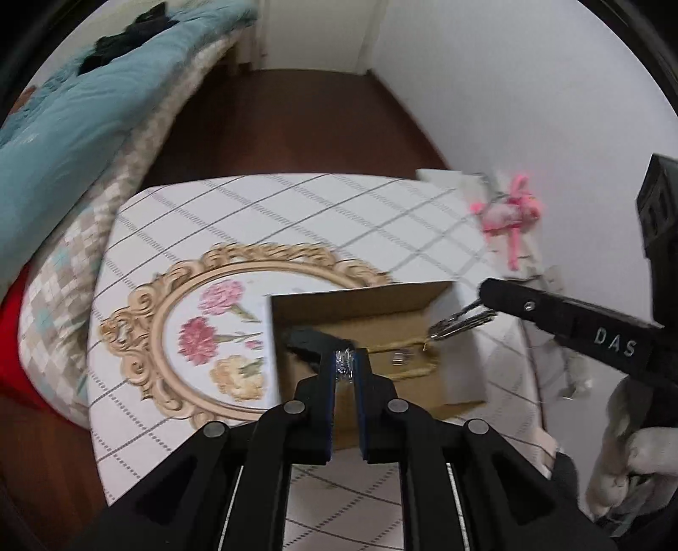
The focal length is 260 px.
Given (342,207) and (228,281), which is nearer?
(228,281)

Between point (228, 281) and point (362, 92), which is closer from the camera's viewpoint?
point (228, 281)

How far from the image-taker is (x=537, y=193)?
2.066 feet

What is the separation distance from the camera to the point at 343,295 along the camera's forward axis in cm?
21.0

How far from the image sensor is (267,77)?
1353 millimetres

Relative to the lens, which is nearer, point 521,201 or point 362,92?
point 521,201

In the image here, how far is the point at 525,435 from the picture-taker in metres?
0.242

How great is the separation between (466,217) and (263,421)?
415mm

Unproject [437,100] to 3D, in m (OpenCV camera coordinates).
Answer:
(0.486, -0.943, 0.995)

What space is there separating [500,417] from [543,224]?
697mm

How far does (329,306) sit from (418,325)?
11.4cm

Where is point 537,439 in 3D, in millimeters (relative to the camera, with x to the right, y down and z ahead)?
(279, 215, 241)

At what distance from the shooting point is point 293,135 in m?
1.065

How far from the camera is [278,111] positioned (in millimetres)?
1147

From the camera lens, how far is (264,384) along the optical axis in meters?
0.223

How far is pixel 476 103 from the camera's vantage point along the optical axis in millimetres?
762

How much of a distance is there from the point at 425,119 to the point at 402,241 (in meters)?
1.237
